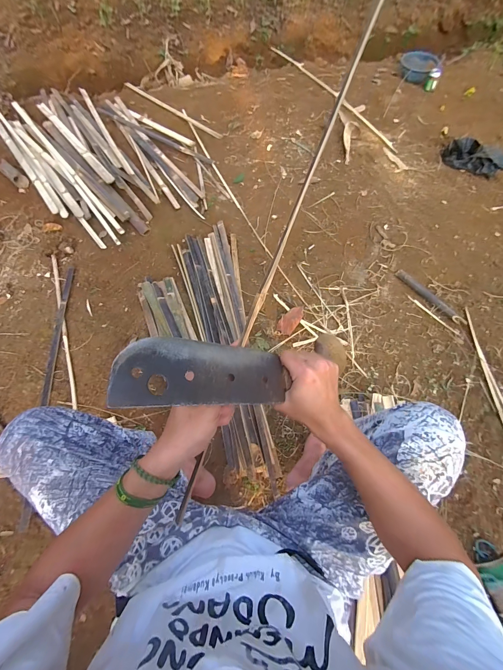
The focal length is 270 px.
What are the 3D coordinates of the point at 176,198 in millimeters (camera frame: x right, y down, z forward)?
(-350, -635, 1282)

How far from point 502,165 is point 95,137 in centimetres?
207.5

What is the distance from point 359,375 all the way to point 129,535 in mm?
849

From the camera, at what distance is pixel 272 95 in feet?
5.386

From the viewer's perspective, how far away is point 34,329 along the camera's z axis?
97.9cm

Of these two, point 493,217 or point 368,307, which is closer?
point 368,307

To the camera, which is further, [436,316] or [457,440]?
[436,316]

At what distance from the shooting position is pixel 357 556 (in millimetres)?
425

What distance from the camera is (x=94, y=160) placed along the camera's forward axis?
4.257ft

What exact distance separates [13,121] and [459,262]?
2297mm

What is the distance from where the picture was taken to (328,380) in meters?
0.362

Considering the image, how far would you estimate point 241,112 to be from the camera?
5.175 ft

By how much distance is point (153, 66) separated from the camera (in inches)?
76.83

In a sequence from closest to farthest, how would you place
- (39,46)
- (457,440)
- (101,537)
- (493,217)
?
(101,537), (457,440), (493,217), (39,46)

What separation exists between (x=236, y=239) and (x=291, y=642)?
3.833 ft

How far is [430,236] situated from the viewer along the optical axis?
1279mm

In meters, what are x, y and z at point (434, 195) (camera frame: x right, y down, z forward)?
(0.929, -0.707, 1.397)

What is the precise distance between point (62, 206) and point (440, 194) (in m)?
1.818

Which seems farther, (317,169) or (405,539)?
(317,169)

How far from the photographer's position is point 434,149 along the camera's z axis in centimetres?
152.8

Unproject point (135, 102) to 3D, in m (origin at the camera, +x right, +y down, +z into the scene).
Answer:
(-0.662, -1.323, 1.563)

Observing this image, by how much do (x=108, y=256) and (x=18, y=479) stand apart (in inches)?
36.18

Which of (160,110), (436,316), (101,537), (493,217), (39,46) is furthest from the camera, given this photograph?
(39,46)
